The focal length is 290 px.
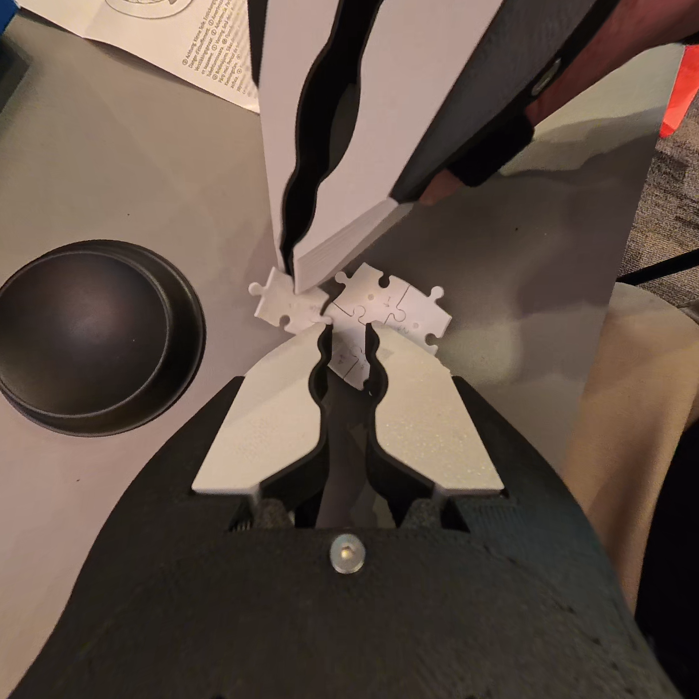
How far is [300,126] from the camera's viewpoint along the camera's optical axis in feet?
0.291

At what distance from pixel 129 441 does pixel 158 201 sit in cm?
11.6

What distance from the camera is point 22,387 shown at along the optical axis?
0.121 m

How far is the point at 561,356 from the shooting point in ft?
0.525

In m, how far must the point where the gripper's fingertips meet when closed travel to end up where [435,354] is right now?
0.048

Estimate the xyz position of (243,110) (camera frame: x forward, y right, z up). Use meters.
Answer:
(0.154, -0.056, 0.126)

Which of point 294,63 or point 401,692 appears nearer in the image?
point 401,692

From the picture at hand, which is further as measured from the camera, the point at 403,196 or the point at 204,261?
the point at 204,261

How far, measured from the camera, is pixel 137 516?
58 mm

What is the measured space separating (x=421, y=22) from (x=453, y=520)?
0.105 m

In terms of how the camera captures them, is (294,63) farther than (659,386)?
No

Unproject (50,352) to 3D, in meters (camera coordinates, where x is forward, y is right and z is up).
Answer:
(0.123, -0.126, -0.001)

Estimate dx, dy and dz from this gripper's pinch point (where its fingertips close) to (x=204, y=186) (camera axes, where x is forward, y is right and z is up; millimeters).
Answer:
(6, -74, 72)

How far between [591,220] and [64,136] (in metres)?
0.282

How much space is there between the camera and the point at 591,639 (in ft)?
0.132

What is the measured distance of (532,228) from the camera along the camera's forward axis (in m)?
0.165

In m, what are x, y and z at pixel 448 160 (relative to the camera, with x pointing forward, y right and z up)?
(0.071, 0.024, 0.046)

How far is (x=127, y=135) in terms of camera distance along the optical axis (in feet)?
0.482

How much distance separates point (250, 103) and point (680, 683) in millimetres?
336

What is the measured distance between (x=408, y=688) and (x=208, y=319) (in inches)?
5.63

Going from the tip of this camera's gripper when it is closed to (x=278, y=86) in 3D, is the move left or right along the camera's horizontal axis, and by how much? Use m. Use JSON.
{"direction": "left", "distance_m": 0.021}

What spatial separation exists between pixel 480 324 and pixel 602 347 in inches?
3.11

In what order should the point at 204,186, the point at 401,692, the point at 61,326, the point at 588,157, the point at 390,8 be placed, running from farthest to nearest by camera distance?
the point at 588,157
the point at 204,186
the point at 61,326
the point at 390,8
the point at 401,692

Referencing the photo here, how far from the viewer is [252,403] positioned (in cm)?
8.3

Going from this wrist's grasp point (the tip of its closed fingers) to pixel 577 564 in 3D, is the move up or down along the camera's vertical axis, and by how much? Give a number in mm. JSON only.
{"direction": "down", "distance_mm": 48}

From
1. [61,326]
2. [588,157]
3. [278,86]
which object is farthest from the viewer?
[588,157]

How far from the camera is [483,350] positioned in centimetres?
15.6
